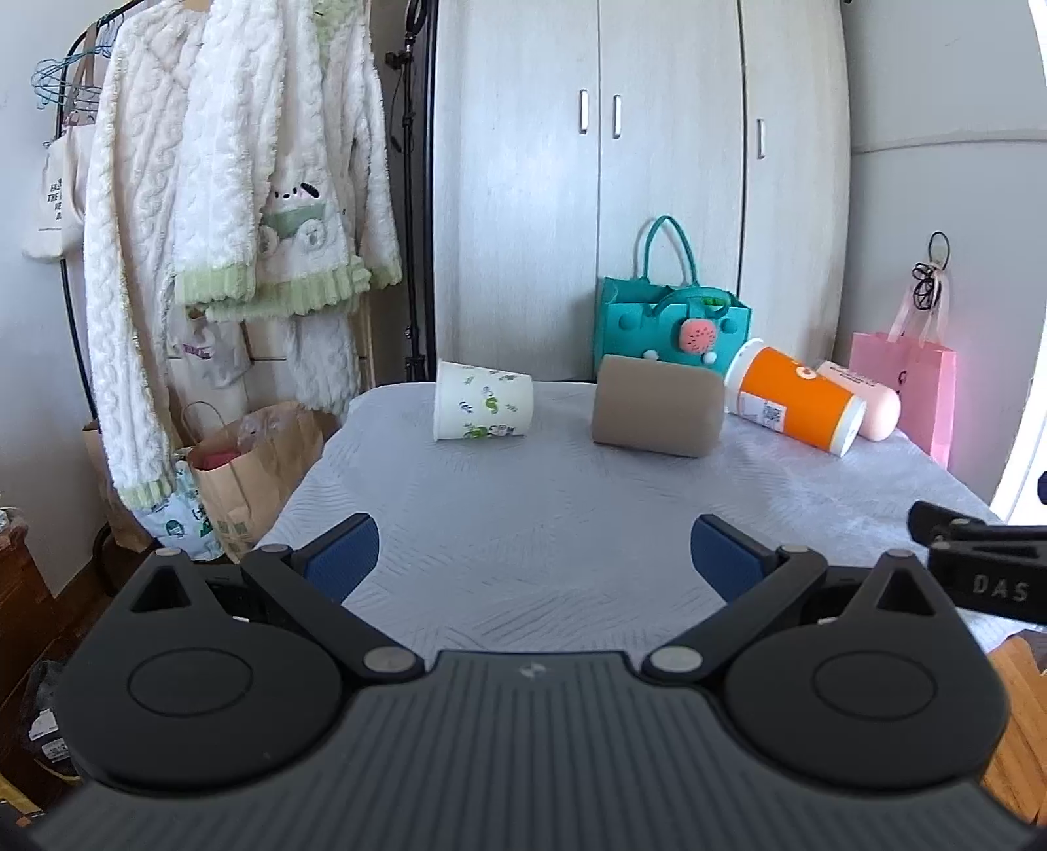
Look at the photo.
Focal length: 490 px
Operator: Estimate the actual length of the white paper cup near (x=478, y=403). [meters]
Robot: 0.079
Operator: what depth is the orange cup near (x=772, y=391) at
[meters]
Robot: 0.415
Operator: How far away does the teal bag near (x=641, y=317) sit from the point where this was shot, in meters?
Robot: 0.836
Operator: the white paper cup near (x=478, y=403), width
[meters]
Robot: 0.056
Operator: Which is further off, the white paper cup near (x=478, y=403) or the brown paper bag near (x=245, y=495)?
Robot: brown paper bag
